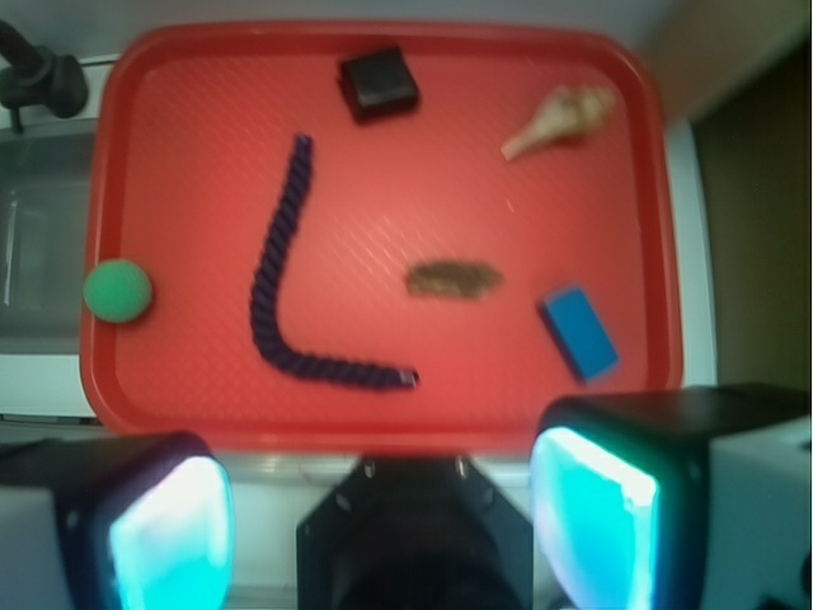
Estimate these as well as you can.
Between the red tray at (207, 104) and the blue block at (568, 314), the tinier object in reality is the blue block.
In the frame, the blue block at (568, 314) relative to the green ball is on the right.
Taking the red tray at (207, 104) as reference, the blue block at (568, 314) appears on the right side in the photo.
